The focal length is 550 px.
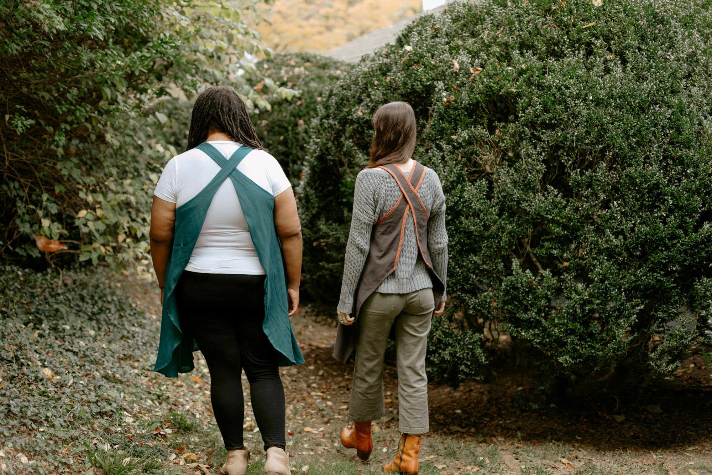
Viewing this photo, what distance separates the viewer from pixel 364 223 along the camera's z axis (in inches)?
129

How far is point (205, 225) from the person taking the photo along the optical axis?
9.39 feet

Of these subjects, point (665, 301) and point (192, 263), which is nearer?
point (192, 263)

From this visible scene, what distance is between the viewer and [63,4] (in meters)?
3.62

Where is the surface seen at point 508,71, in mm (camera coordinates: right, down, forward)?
(1046, -1138, 3785)

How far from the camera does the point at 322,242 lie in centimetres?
536

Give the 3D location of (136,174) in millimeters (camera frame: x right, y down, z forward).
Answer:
(-2354, -679, 5898)

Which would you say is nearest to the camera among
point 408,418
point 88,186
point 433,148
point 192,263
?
point 192,263

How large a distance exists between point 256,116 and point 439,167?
4.64m

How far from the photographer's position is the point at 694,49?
3.74 m

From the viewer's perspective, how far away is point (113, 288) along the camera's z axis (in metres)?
6.69

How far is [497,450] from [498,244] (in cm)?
150

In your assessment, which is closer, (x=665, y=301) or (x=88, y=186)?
(x=665, y=301)

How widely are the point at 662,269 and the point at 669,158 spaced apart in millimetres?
698

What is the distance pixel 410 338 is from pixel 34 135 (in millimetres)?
3758

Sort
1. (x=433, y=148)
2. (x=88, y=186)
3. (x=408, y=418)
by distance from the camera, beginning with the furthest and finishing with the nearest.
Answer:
(x=88, y=186), (x=433, y=148), (x=408, y=418)

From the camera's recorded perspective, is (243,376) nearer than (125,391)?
No

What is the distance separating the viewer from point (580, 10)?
3844 mm

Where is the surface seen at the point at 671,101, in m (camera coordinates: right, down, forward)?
(2.01, -0.86, 3.51)

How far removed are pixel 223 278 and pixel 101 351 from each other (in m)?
2.64

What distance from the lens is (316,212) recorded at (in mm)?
5422

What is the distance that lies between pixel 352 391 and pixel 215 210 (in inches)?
61.6

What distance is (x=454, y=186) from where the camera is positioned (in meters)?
3.94
